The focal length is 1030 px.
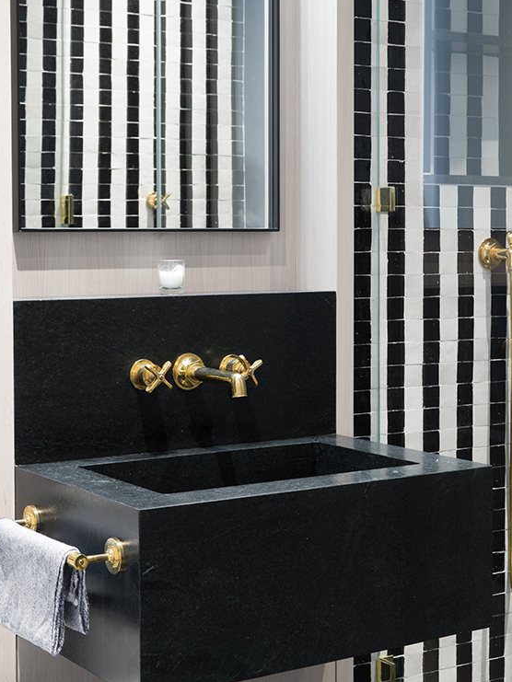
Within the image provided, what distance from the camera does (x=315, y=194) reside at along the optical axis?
7.59ft

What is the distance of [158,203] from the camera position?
217 centimetres

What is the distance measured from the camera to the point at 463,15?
1949 millimetres

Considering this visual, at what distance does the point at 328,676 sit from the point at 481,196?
112 centimetres

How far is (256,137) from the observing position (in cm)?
229

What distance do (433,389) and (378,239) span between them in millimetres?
365

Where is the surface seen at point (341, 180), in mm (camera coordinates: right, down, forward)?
(186, -351, 2246)

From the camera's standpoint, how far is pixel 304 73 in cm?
232

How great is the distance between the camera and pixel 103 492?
66.0 inches

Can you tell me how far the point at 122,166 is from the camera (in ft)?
6.95

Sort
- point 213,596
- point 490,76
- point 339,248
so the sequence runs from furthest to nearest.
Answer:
point 339,248, point 490,76, point 213,596

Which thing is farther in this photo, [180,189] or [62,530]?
[180,189]

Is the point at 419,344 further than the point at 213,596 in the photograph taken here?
Yes

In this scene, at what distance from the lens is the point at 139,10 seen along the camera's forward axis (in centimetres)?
212

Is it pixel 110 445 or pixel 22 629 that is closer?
pixel 22 629

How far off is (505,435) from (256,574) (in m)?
0.56

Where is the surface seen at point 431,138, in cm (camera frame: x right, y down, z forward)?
(35, -40, 202)

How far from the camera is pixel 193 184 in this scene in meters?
2.21

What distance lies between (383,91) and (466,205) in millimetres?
345

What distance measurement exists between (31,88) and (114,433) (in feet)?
2.29

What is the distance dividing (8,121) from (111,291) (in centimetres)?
42

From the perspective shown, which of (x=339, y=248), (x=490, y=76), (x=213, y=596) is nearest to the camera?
(x=213, y=596)

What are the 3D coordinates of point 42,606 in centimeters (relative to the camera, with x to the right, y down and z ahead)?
(-35, 43, 168)
